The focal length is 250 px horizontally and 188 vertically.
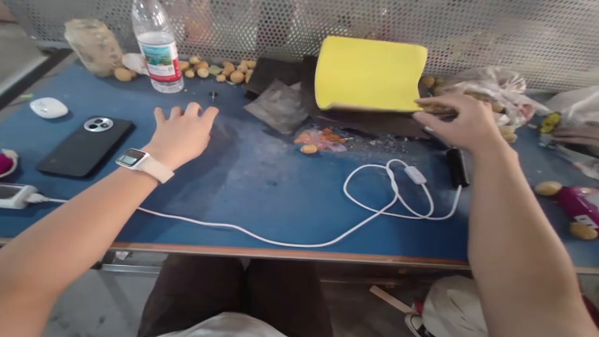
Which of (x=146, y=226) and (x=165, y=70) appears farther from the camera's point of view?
(x=165, y=70)

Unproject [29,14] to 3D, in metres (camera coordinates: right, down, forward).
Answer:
(-0.569, -0.436, 0.433)

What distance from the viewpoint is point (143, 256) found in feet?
3.116

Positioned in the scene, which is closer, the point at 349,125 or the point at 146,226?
the point at 146,226

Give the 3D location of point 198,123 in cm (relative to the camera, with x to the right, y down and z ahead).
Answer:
(-15.3, -9.1, 35.1)

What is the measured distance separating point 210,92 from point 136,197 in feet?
1.163

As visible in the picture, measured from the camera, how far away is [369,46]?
0.530 meters

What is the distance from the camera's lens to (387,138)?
20.74 inches

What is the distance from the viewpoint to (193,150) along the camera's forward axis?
1.102 ft

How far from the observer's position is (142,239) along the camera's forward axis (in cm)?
27.8

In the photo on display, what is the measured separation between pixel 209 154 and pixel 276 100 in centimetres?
20.1

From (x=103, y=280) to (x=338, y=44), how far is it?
128.2 centimetres

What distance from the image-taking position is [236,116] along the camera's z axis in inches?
18.35

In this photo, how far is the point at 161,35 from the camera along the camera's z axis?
0.393m

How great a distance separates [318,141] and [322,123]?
64 millimetres

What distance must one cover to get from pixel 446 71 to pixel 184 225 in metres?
0.765

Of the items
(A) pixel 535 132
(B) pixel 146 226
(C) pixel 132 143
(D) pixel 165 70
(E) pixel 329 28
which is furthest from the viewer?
(A) pixel 535 132

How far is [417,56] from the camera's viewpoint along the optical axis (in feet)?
1.856

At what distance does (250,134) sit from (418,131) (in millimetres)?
324

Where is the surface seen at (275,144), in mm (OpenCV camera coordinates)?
(-45, -58, 442)

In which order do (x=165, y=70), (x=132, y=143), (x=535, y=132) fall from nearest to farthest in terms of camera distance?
(x=132, y=143) < (x=165, y=70) < (x=535, y=132)

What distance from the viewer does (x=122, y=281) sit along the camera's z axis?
0.857m

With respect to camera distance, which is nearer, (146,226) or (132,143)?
(146,226)
